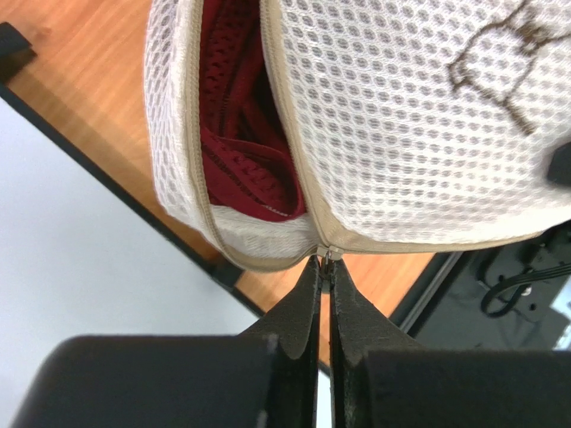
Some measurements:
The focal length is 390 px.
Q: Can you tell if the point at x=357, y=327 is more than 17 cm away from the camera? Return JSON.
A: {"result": false}
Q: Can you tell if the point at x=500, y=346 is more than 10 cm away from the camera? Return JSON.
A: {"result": true}
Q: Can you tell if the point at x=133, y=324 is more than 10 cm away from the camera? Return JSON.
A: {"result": true}
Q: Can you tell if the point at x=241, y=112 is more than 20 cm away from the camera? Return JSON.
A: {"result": false}
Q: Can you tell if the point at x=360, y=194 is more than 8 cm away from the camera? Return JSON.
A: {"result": true}
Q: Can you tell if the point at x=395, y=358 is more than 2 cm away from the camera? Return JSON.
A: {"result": true}
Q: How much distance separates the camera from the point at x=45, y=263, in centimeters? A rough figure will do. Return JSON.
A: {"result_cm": 17}
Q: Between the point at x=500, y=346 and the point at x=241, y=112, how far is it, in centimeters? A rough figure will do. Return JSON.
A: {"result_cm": 27}
